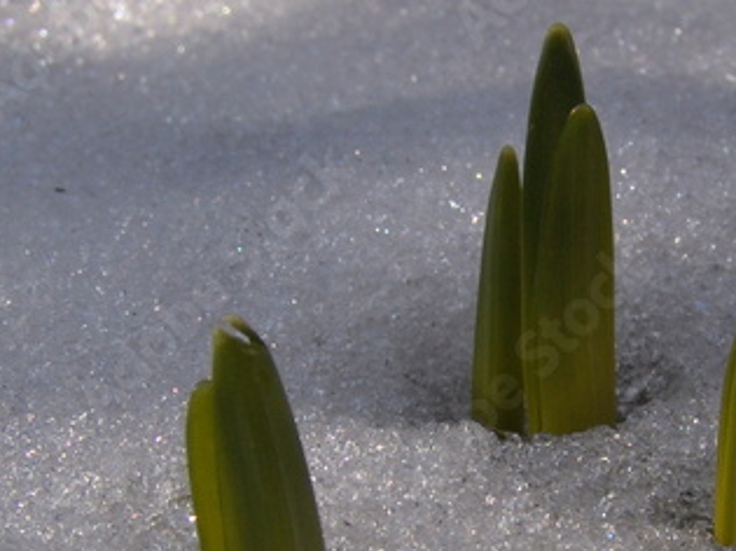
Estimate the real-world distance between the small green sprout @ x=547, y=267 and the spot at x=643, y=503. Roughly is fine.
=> 5 centimeters
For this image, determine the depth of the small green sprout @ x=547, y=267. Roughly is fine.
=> 37 centimeters
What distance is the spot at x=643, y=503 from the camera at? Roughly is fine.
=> 38 centimeters
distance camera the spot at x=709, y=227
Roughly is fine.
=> 46 centimeters
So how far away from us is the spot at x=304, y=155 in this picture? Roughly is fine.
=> 50 centimeters
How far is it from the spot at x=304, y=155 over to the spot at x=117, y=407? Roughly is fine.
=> 11 centimeters
